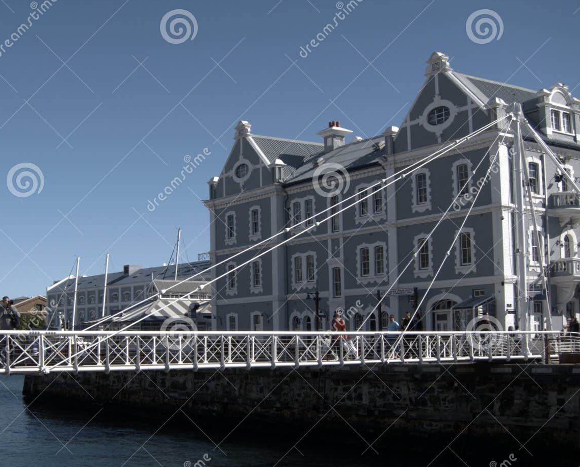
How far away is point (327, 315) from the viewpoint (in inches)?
1714

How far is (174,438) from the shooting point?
114ft

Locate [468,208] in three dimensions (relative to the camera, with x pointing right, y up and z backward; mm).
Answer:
(8390, 1173, -37372)

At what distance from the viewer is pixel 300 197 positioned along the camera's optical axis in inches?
1827

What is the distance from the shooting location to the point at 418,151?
39.2 metres

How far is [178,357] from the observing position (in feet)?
72.7

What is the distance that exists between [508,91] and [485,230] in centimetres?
933

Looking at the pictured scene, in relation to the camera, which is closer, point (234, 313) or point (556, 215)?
point (556, 215)

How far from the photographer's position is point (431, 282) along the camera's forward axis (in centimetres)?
3534

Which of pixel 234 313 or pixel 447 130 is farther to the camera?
pixel 234 313

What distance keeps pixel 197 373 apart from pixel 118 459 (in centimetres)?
1211

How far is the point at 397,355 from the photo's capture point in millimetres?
30080

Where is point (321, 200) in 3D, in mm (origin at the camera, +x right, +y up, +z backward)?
(1789, 1906, -45222)

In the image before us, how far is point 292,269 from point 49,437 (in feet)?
58.2

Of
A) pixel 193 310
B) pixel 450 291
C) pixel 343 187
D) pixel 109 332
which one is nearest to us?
pixel 109 332

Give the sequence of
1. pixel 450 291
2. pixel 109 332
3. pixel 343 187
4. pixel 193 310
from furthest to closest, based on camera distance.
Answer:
pixel 193 310 → pixel 343 187 → pixel 450 291 → pixel 109 332

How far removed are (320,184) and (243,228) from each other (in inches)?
279

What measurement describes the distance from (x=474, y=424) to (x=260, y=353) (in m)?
8.96

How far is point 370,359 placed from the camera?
26843mm

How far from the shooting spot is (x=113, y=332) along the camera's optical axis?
1831cm

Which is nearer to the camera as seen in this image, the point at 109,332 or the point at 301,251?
the point at 109,332

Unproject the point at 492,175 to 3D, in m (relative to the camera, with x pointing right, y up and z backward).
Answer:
(9.19, 2.61, -36.22)

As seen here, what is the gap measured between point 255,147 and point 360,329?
15.3 meters
